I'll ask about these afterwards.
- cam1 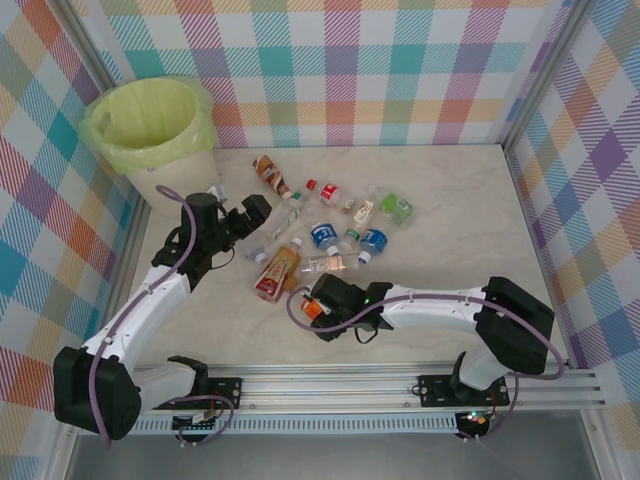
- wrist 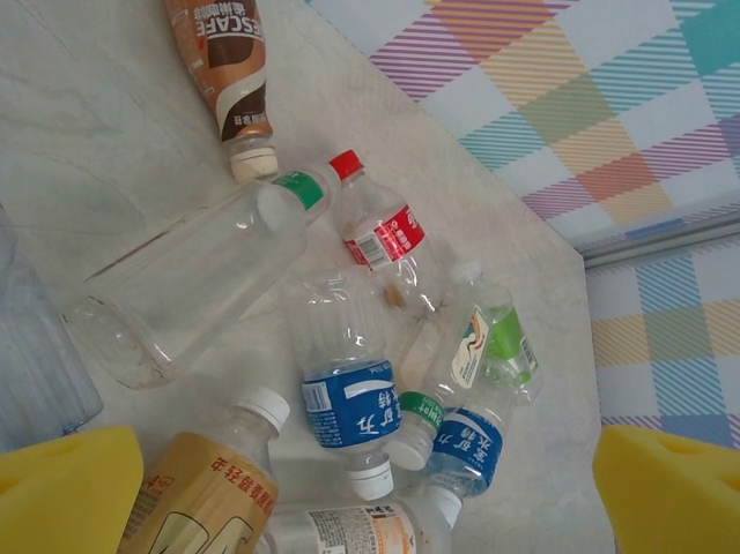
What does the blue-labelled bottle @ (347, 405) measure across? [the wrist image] 2.5 inches
